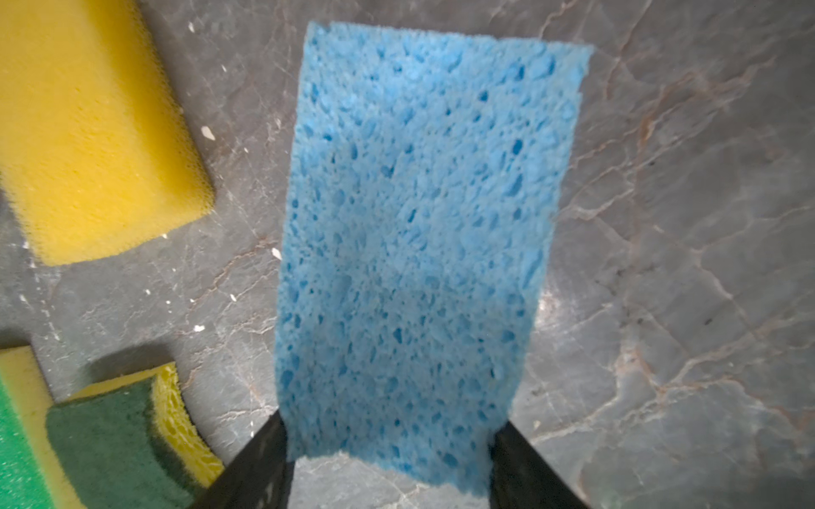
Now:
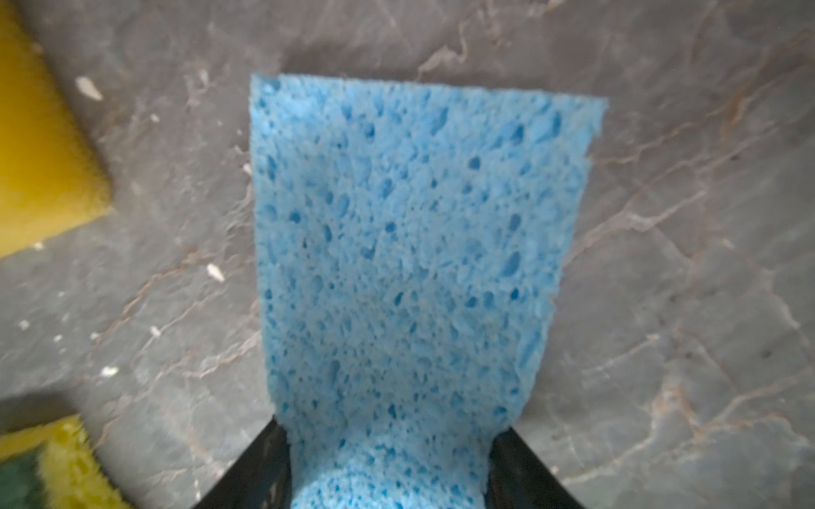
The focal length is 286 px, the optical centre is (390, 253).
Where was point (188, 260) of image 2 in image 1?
[259, 245]
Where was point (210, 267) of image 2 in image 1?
[274, 250]
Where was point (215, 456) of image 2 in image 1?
[267, 400]
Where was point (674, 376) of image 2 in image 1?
[630, 340]
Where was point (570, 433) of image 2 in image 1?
[547, 389]
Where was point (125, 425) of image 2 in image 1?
[205, 372]
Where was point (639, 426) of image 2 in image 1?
[606, 385]
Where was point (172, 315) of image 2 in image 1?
[245, 285]
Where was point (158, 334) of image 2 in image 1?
[235, 299]
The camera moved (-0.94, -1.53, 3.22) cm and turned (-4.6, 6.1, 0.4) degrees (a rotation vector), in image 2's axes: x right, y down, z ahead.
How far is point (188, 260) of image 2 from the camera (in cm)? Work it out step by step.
In image 1: (259, 245)
Lens distortion: small
Corrected for the turn = (259, 245) rotated by (4.6, -6.1, -0.4) degrees = (219, 222)
Shift in y = 222 − 260 = -38 px
Pixels from centre = 222 − 253 = -31 px
Depth = (focal length × move down − pixels from centre × move ahead) ÷ shift = (286 × (-1.53) − (-31) × 3.22) ÷ (-38) = (-437.58 − (-99.82)) ÷ (-38) = -337.76 ÷ (-38) = 8.9 cm
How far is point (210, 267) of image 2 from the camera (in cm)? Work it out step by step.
In image 1: (274, 250)
Lens distortion: small
Corrected for the turn = (274, 250) rotated by (4.6, -6.1, -0.4) degrees = (236, 227)
Shift in y = 227 − 267 = -40 px
Pixels from centre = 227 − 253 = -26 px
Depth = (focal length × move down − pixels from centre × move ahead) ÷ shift = (286 × (-1.53) − (-26) × 3.22) ÷ (-40) = (-437.58 − (-83.72)) ÷ (-40) = -353.86 ÷ (-40) = 8.8 cm
